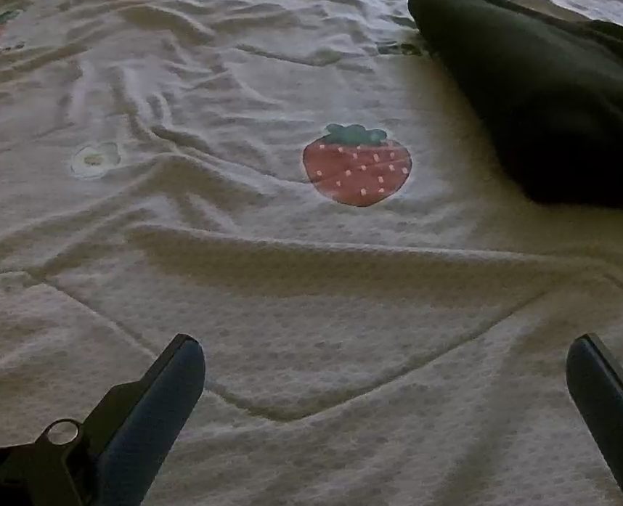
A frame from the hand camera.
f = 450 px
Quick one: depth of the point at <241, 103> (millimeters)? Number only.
267
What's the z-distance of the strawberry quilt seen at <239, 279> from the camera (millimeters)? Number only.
172
